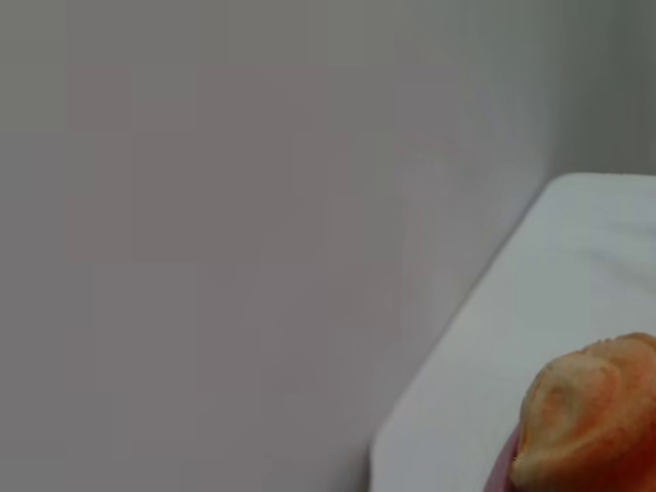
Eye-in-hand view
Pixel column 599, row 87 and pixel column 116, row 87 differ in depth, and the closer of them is pixel column 116, row 87.
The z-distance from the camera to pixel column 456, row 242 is fifty-three centimetres.
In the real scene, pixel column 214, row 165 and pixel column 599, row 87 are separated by sixty-two centimetres, point to point.
